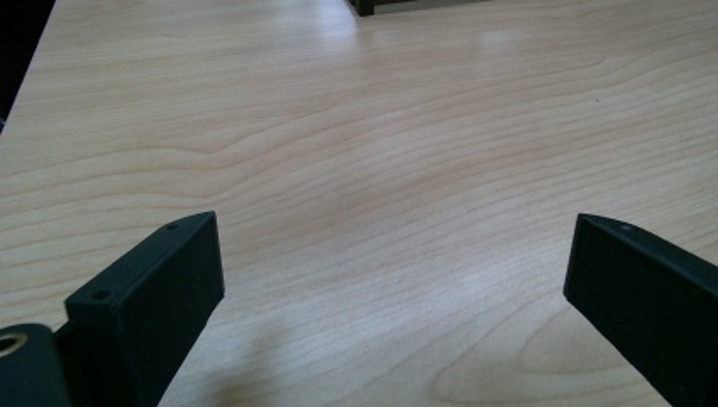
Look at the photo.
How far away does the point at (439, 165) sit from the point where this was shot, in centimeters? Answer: approx. 15.9 cm
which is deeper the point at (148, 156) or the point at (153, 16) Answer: the point at (153, 16)
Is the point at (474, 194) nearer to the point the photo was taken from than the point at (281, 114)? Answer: yes
